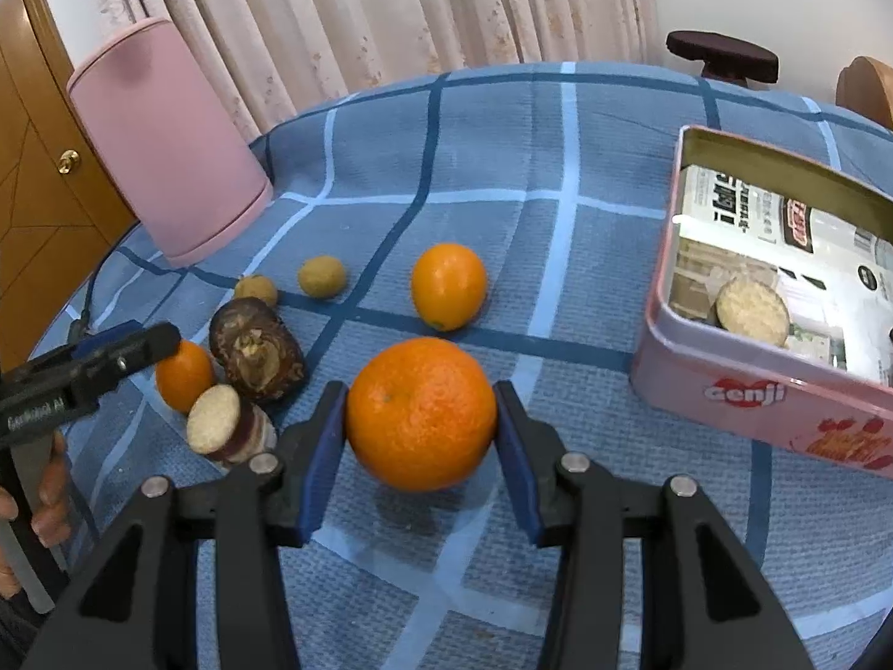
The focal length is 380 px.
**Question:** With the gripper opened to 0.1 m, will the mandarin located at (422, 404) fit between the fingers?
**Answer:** Yes.

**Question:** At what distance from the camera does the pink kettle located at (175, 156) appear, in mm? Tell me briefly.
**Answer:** The distance between the lens and the pink kettle located at (175, 156) is 259 mm.

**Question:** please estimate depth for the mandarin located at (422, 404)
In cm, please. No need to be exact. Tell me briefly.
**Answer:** The mandarin located at (422, 404) lies at roughly 10 cm from the camera.

